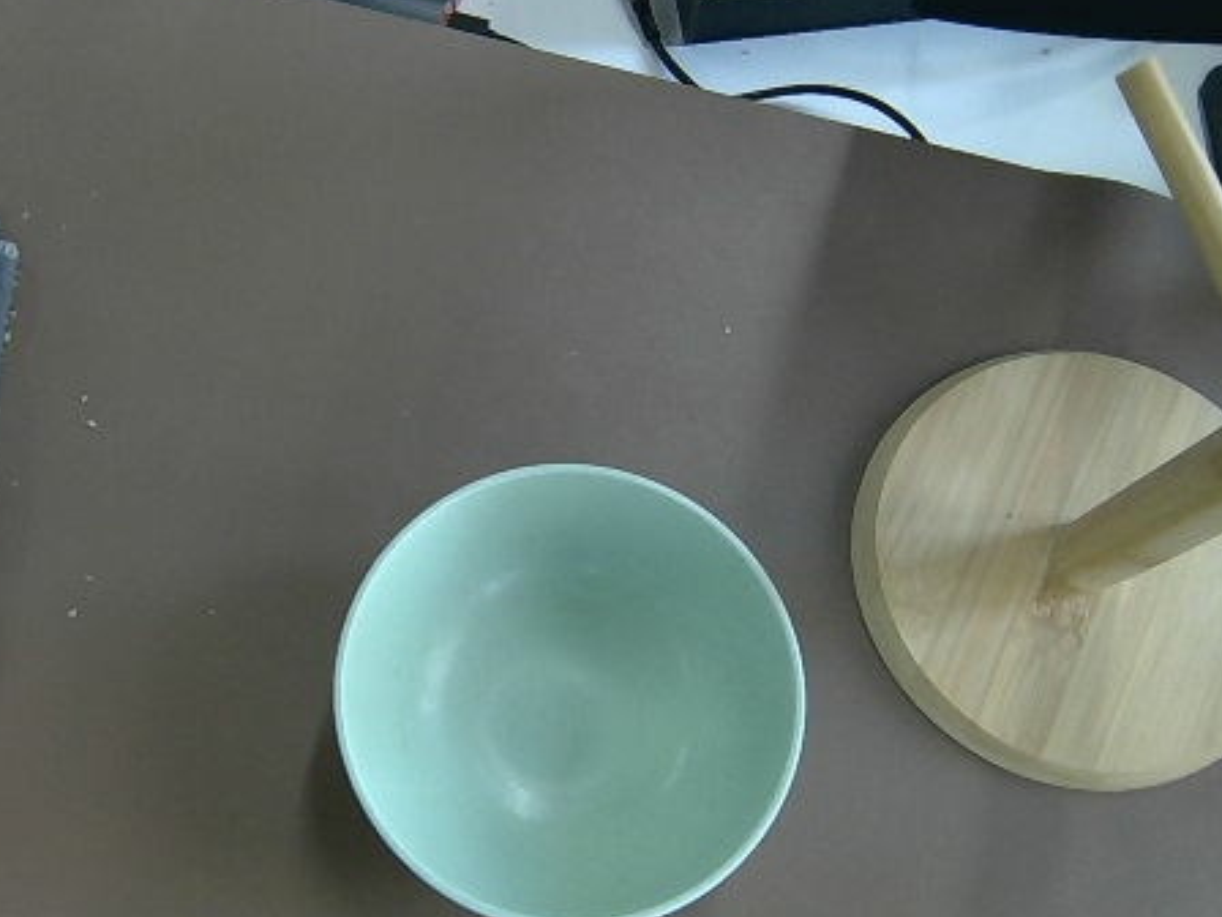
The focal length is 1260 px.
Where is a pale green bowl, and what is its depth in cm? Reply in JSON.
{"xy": [568, 667], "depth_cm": 40.6}
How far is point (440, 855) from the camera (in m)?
0.357
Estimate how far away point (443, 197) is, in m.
0.468
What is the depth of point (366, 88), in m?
0.481
